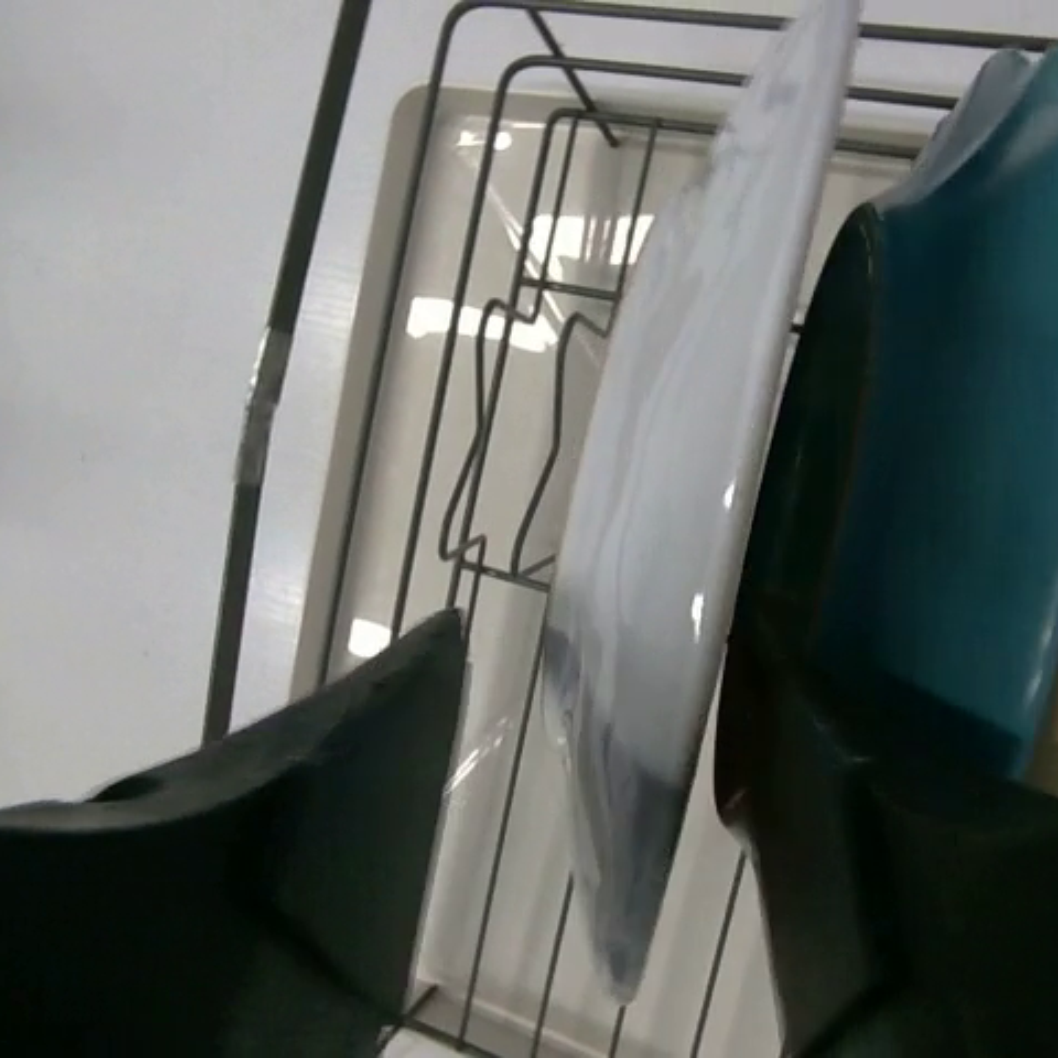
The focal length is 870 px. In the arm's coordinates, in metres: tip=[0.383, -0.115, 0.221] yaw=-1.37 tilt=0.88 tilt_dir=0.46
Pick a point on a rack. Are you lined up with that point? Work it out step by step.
Rack: at (474, 560)
Spot straight below the gripper: (775, 551)
Offset right in the picture ≈ -0.117 m
Offset up in the picture ≈ -0.005 m
Picture right, in the arm's axes = (cos(yaw), sin(yaw)) = (cos(-1.37), sin(-1.37)) = (0.199, -0.980)
Picture up, in the arm's axes = (-sin(yaw), cos(yaw)) = (0.980, 0.199)
Move = offset right * picture right + offset up * picture up = -0.117 * (0.199, -0.980) + (-0.005) * (0.980, 0.199) = (-0.028, 0.114) m
New position = tip + move = (0.383, -0.115) + (-0.028, 0.114) = (0.355, -0.001) m
Distance to move = sqrt((-0.028)^2 + 0.114^2) = 0.117 m
Lined up (within 0.02 m)? 0.117 >= 0.02, so no
